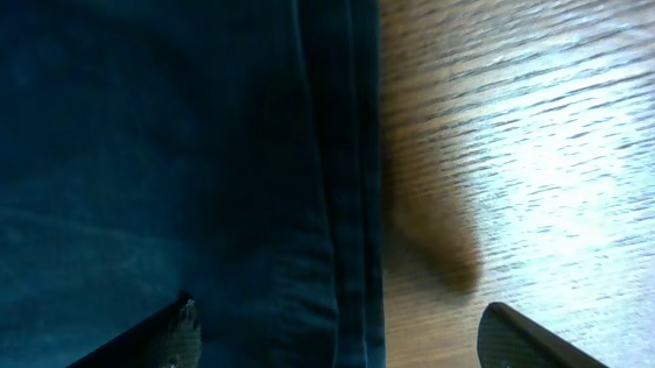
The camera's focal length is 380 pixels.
In camera coordinates, the point at <4, 37> has a depth of 63 millimetres.
The point at <418, 233> has a depth from the camera of 87 millimetres.
The distance from the camera to the point at <37, 349> exceeds that to the point at <490, 64> by 38 millimetres.
Of the point at <82, 247> and the point at <5, 35>, the lower depth value goes to the point at <5, 35>.
A string stretched from the point at <37, 349> to the point at <418, 233> would measure 109 millimetres.
The estimated depth of the point at <11, 190> from the camera is 79 millimetres.
